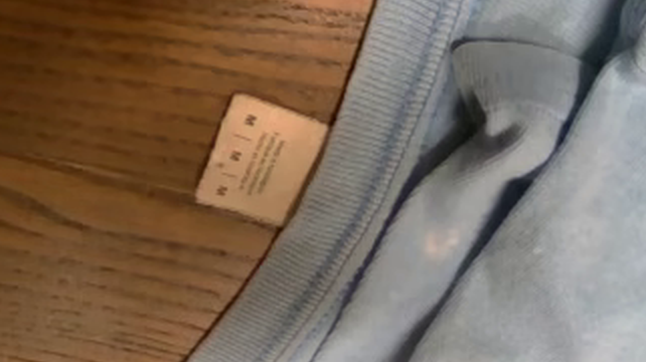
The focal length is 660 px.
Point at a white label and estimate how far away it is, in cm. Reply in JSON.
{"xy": [268, 143], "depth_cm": 14.7}
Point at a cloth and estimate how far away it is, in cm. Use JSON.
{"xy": [586, 280], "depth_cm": 16.5}
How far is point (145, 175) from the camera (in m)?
0.149
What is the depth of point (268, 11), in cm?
13.4
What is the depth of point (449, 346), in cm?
17.4
